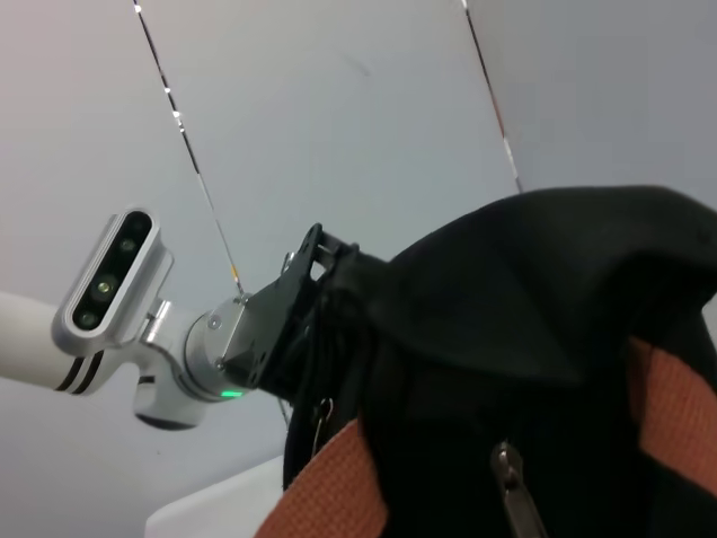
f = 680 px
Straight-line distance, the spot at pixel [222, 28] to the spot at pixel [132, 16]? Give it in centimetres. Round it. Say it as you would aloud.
Ten centimetres

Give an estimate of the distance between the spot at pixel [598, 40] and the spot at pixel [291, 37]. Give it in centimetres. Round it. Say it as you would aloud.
Thirty-six centimetres

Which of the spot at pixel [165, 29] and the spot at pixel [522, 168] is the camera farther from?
The spot at pixel [522, 168]

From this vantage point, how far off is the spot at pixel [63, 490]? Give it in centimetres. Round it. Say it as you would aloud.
Eighty centimetres

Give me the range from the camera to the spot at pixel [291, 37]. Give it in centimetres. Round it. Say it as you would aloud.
Eighty-four centimetres

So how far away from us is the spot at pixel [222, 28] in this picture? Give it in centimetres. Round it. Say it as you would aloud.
Eighty-two centimetres

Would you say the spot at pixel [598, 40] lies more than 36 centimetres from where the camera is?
Yep

